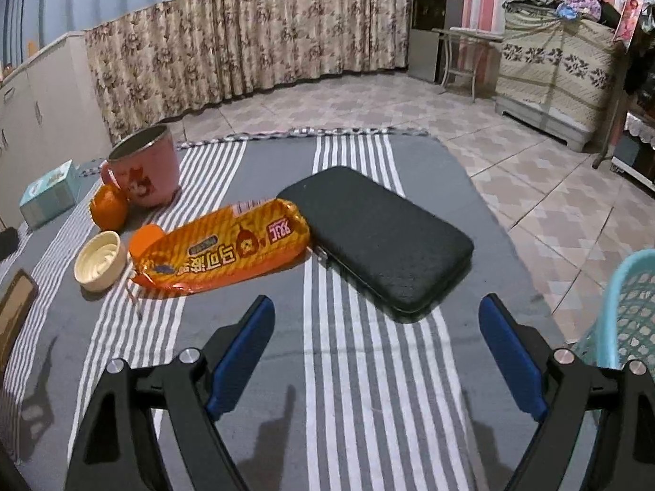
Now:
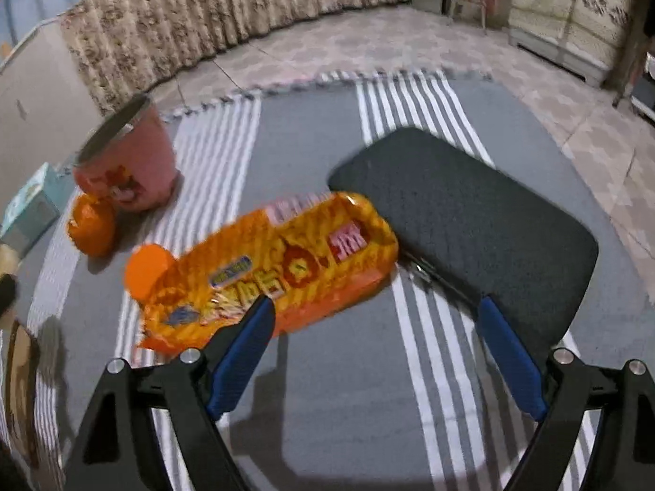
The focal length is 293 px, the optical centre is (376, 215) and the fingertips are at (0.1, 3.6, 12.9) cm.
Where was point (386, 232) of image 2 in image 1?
[303, 225]
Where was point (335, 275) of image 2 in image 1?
[268, 251]
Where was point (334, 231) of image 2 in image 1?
[272, 223]
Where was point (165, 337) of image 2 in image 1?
[149, 276]
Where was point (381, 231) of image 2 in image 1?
[299, 224]
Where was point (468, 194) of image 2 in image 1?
[373, 209]
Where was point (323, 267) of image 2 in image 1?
[261, 245]
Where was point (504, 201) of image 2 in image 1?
[400, 215]
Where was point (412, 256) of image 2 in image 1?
[320, 243]
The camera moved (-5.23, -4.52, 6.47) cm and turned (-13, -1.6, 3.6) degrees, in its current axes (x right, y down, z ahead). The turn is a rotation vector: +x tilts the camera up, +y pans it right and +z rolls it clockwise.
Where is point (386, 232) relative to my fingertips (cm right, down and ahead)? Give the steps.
In image 1: (303, 225)
Lens distortion: small
Corrected for the turn = (303, 225) rotated by (13, 1.6, -3.6) degrees = (309, 162)
Shift in x = 309 - 386 = -77 px
Pixels from centre = 309 - 376 = -67 px
Depth = (focal length * move right - pixels from centre * move ahead) / shift = (293 * (-5.23) - (-67) * 6.47) / (-77) = (-1532.39 - (-433.49)) / (-77) = -1098.9 / (-77) = 14.3 cm
Right of the camera = (x - centre x) * depth / focal length = (386 - 376) * 14.3 / 293 = 0.5 cm
Down from the camera = (y - centre y) * depth / focal length = (232 - 215) * 14.3 / 293 = 0.8 cm
Offset = (right, down, depth) - fingertips = (0.5, 0.8, 14.3) - (0.1, 3.6, 12.9) = (0.4, -2.8, 1.4) cm
Is that point where the fingertips would close? no
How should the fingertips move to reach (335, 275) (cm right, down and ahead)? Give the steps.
In image 1: (268, 251)
Lens distortion: small
Corrected for the turn = (268, 251) rotated by (13, 1.6, -3.6) degrees = (278, 191)
Shift in y = 191 - 275 = -84 px
Pixels from centre = 191 - 215 = -24 px
Depth = (focal length * move down - pixels from centre * move ahead) / shift = (293 * (-4.52) - (-24) * 6.47) / (-84) = (-1324.36 - (-155.28)) / (-84) = -1169.08 / (-84) = 13.9 cm
Right of the camera = (x - centre x) * depth / focal length = (335 - 376) * 13.9 / 293 = -1.9 cm
Down from the camera = (y - centre y) * depth / focal length = (275 - 215) * 13.9 / 293 = 2.8 cm
Offset = (right, down, depth) - fingertips = (-1.9, 2.8, 13.9) - (0.1, 3.6, 12.9) = (-2.0, -0.8, 1.0) cm
Is that point where the fingertips would close? maybe
